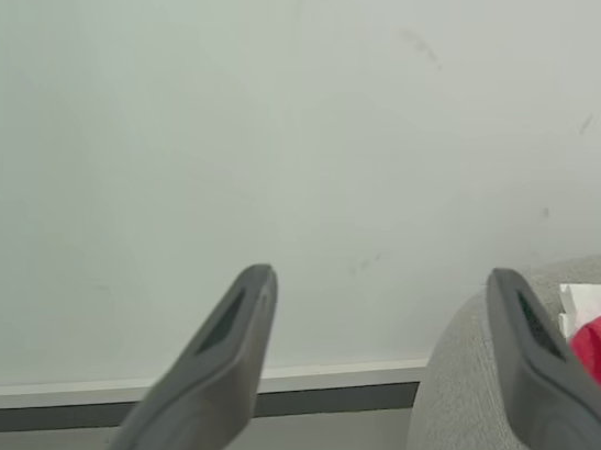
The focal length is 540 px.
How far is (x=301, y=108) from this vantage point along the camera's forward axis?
1.682 ft

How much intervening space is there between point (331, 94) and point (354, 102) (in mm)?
23

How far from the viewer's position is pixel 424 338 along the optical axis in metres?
0.613

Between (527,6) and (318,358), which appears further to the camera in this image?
(318,358)

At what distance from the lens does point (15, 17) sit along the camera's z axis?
0.504 m

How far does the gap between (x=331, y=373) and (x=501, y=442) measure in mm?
429

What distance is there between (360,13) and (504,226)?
259 mm

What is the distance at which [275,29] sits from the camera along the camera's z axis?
48.6 cm

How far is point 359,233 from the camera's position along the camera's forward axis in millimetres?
563

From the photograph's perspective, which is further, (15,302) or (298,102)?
(15,302)

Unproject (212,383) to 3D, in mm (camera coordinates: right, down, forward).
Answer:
(-13, 24, 81)

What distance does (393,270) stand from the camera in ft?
1.896

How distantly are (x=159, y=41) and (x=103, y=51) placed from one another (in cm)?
5.1

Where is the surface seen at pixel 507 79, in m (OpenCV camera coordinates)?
(0.192, -0.138, 0.482)

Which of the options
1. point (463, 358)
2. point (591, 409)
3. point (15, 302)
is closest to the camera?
point (591, 409)

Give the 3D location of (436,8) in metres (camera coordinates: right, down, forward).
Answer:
(0.119, -0.192, 0.464)

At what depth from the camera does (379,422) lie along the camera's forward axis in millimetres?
646

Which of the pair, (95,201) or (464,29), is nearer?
(464,29)

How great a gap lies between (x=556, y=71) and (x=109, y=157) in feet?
1.427

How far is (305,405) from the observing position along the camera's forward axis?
0.664 meters

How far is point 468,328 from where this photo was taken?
0.986ft

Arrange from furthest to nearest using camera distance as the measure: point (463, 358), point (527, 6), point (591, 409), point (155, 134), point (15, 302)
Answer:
1. point (15, 302)
2. point (155, 134)
3. point (527, 6)
4. point (463, 358)
5. point (591, 409)

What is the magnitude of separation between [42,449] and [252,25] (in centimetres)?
55.4
